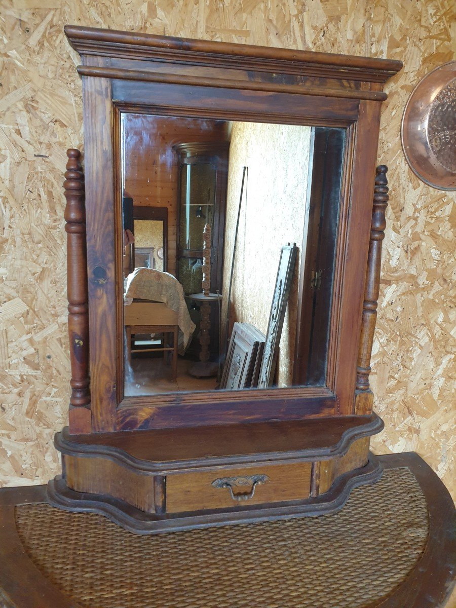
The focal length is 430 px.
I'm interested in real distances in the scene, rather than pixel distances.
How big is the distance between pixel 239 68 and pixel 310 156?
26 centimetres

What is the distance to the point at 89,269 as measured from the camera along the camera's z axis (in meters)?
0.95

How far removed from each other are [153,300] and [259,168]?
41 centimetres

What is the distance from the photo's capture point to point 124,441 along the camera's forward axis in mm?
960

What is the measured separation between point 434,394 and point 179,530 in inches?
33.8

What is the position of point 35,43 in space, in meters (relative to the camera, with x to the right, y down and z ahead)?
(-0.40, -0.54, 0.89)

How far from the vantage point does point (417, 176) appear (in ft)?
3.73

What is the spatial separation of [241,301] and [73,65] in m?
0.65

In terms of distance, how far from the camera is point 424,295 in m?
1.23

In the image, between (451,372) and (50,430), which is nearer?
(50,430)

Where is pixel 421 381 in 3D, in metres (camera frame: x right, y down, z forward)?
(0.58, 0.23, 1.29)

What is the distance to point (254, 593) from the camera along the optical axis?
78cm

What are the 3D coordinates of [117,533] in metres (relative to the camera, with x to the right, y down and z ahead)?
(-0.23, 0.48, 0.90)

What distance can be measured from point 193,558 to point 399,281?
0.86 meters

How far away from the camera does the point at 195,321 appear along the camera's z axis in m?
1.08

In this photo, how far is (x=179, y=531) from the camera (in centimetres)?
92

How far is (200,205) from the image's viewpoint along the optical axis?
40.2 inches

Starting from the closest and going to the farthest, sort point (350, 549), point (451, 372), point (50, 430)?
point (350, 549), point (50, 430), point (451, 372)

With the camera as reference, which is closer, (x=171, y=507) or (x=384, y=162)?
(x=171, y=507)

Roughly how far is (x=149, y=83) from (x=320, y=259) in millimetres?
569

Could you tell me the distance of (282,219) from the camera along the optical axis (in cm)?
107

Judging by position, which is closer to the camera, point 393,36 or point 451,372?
point 393,36

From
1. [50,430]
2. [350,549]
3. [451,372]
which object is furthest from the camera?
[451,372]
